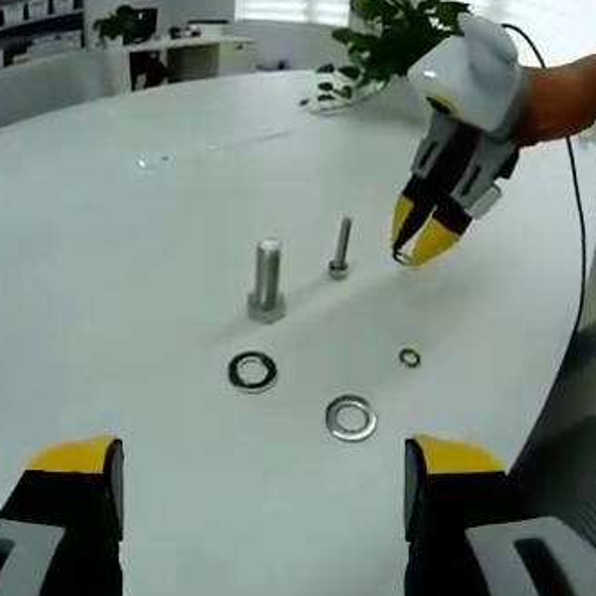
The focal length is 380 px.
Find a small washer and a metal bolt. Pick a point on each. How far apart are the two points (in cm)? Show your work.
Small washer: pixel (256, 357), depth ~ 28.1 cm
Metal bolt: pixel (339, 269), depth ~ 35.5 cm
Gap in the image plane ~ 10.4 cm
Depth gap = 35.5 - 28.1 = 7.4 cm
Distance = sqrt(gap in the image plane**2 + depth gap**2) = sqrt(10.4**2 + 7.4**2) = 12.8 cm
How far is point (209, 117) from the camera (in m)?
0.76
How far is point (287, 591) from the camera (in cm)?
15.2
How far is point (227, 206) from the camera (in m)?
0.46
